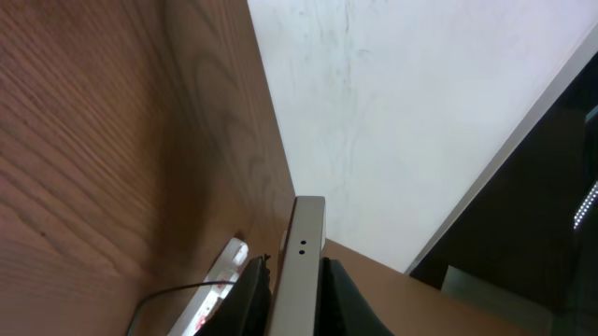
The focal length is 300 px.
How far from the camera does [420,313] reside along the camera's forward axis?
0.85 metres

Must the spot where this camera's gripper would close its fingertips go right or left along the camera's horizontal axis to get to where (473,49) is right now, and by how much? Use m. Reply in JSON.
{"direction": "right", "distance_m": 0.175}

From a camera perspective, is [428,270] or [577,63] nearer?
[577,63]

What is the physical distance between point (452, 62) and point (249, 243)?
55.2 centimetres

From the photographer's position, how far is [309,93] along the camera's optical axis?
1.585 feet

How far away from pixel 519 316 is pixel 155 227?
958 millimetres

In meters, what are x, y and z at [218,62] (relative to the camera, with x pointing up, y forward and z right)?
(0.135, 0.385, -0.106)

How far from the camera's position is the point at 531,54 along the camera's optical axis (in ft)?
0.94

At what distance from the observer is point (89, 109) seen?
0.870 feet

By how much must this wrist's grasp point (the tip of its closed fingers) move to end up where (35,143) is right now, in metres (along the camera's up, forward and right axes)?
(0.054, 0.143, -0.210)

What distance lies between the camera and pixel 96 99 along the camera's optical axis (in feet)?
0.88

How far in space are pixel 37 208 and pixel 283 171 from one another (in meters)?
0.50

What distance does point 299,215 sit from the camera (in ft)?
0.33

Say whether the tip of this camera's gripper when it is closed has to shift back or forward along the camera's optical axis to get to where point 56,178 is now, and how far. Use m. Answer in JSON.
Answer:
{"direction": "forward", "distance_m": 0.167}

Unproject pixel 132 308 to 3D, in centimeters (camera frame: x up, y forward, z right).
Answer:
(-19.5, 41.8, -23.5)

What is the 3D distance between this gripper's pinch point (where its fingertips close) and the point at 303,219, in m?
0.02

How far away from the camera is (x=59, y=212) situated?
10.83 inches

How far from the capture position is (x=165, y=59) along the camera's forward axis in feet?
1.03

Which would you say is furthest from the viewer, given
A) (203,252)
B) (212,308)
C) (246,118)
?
(212,308)

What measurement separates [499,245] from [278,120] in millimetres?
652

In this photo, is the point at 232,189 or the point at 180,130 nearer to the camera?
the point at 180,130

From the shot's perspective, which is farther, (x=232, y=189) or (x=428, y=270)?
(x=428, y=270)

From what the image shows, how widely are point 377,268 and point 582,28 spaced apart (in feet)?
2.66

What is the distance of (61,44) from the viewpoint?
0.23 m

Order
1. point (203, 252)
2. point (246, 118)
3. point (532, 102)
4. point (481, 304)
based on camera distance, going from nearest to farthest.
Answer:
1. point (532, 102)
2. point (246, 118)
3. point (203, 252)
4. point (481, 304)

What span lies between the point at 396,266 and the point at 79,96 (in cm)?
89.8

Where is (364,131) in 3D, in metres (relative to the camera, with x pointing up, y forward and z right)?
(0.060, 0.490, 0.102)
